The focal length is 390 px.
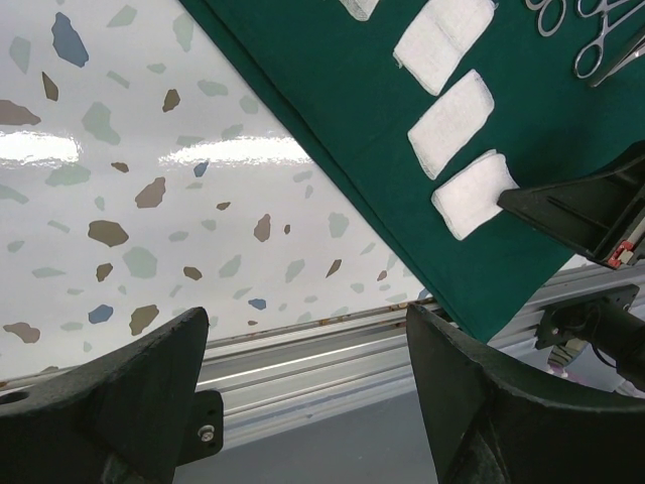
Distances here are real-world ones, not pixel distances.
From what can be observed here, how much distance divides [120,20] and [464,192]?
26.5cm

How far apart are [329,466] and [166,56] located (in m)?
0.433

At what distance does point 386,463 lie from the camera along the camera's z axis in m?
0.497

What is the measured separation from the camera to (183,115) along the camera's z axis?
21.6cm

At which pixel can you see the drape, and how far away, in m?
(363, 111), 0.257 m

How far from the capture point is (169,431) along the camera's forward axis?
0.358 ft

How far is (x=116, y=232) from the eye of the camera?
0.229 metres

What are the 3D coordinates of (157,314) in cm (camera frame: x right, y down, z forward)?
(-11.7, 4.7, 26.6)

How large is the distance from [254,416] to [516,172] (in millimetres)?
322

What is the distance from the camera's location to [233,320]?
0.296 m

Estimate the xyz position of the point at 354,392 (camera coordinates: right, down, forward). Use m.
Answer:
(0.026, 0.150, 0.399)

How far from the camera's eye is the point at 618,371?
48.7cm

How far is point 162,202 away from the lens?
23.3cm

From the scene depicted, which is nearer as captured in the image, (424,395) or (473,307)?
(424,395)

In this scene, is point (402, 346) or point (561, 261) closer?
point (402, 346)

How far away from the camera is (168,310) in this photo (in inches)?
10.56

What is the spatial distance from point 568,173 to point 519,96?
12.3cm

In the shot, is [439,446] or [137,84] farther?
[137,84]
